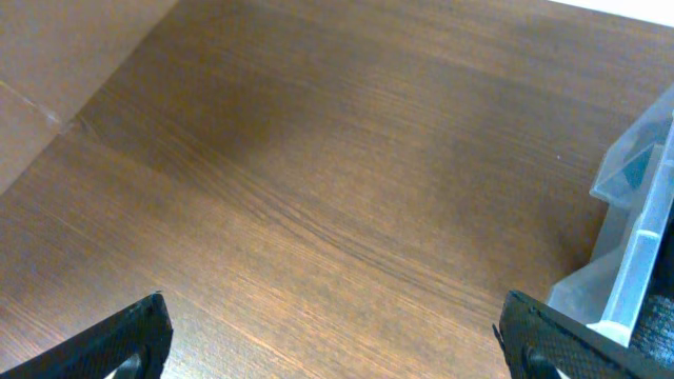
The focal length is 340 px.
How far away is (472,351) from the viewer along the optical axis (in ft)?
0.962

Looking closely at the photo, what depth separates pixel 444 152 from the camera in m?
0.373

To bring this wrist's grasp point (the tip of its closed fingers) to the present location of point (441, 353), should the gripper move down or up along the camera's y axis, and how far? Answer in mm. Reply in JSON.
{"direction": "down", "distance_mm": 108}

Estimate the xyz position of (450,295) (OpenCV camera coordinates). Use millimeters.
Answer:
(102, 96, 313)

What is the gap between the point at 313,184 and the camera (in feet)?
1.221

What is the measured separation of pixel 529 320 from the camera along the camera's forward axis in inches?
3.21

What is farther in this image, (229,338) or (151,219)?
(151,219)

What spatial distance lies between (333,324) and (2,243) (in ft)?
1.253

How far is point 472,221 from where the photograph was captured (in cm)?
33.9

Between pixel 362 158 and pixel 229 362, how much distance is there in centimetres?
24.0

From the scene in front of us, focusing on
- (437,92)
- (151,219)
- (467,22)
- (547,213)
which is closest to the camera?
(547,213)

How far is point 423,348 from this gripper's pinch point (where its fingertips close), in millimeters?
240

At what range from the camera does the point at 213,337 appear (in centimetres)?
31.8

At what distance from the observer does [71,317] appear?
33.8cm

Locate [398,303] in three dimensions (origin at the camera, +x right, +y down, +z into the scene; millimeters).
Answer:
(55, 104, 314)

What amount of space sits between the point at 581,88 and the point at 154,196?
504 mm

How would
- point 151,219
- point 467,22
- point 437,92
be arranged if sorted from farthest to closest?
point 467,22
point 437,92
point 151,219

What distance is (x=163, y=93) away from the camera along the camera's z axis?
1.469 feet

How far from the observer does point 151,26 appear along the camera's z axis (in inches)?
19.62

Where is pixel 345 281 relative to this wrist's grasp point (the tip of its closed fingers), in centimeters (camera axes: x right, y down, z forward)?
(0.8, 5.4, 23.2)

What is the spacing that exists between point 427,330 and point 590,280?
133mm

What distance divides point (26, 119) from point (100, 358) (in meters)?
0.480

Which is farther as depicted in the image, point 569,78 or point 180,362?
point 569,78

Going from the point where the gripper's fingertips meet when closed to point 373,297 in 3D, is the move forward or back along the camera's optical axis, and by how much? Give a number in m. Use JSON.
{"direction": "forward", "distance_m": 0.224}

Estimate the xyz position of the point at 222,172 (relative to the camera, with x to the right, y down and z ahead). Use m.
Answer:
(-0.132, -0.021, 0.389)

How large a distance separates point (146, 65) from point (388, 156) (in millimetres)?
360
